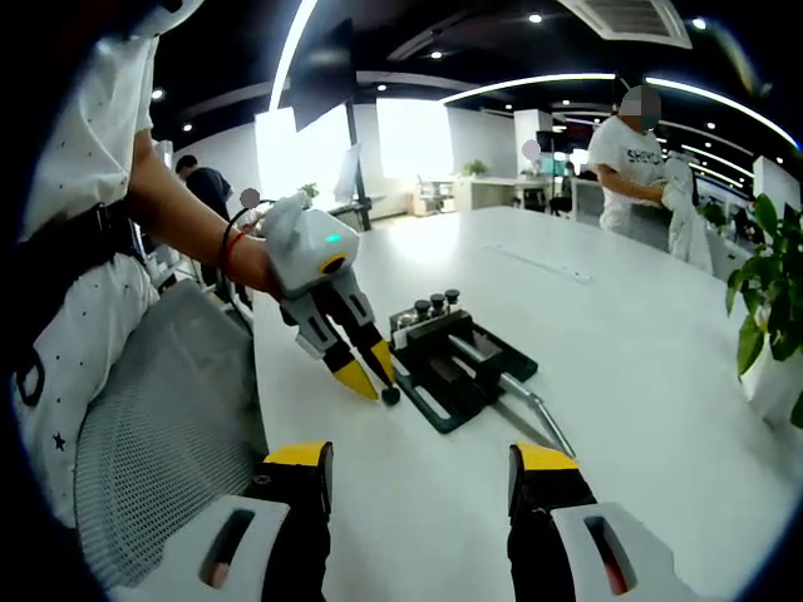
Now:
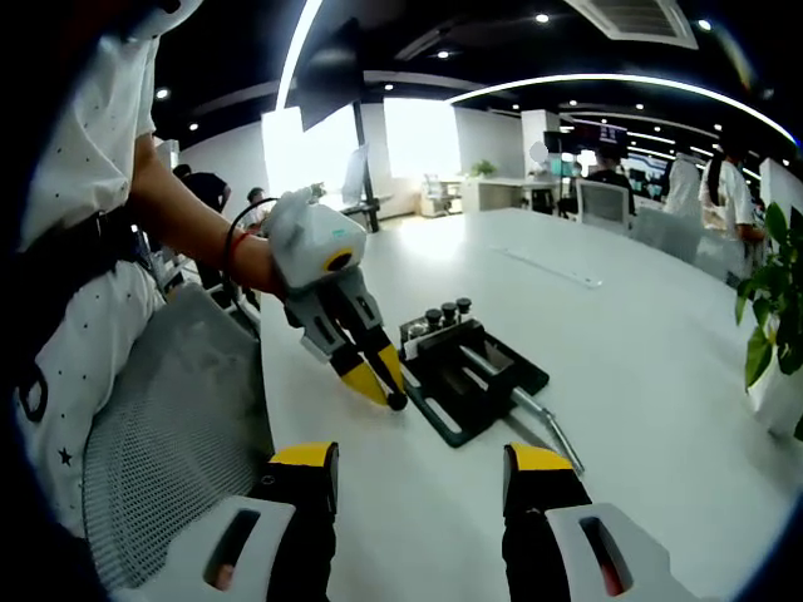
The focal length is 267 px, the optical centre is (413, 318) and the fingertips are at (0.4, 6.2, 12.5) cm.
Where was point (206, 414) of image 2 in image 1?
[199, 408]
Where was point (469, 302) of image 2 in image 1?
[458, 293]
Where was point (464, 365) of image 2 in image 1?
[453, 354]
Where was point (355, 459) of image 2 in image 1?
[348, 452]
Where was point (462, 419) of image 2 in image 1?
[451, 406]
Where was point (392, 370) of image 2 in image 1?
[384, 365]
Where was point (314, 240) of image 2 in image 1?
[310, 246]
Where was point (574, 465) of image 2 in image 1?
[567, 454]
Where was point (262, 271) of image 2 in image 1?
[258, 271]
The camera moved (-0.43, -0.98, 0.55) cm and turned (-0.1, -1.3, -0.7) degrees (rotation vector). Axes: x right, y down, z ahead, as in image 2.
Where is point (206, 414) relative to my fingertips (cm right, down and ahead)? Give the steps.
Same point in image 1: (199, 408)
Lens distortion: too large to triangulate
Depth by eye ≈ 21.8 cm
Right of the camera ≈ -23.2 cm
Down from the camera ≈ 10.8 cm
Offset = (right, down, depth) - fingertips = (-23.2, 10.8, 21.8) - (0.4, 6.2, 12.5) = (-23.6, 4.6, 9.3) cm
Would the fingertips close on that exact spot? no
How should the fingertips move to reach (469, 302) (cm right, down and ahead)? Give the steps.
Same point in image 1: (458, 293)
Lens distortion: small
With the camera's turn undone = (458, 293) rotated by (0.1, 1.3, 0.7) degrees = (465, 293)
Parallax in y = 293 - 302 = -9 px, too small to triangulate
Depth by eye ≈ 31.0 cm
Right of the camera = (x - centre x) * depth / focal length = (469 - 413) * 31.0 / 267 = 6.5 cm
Down from the camera = (y - centre y) * depth / focal length = (302 - 318) * 31.0 / 267 = -1.9 cm
Offset = (right, down, depth) - fingertips = (6.5, -1.9, 31.0) - (0.4, 6.2, 12.5) = (6.1, -8.1, 18.5) cm
Would the fingertips close on that exact spot? no
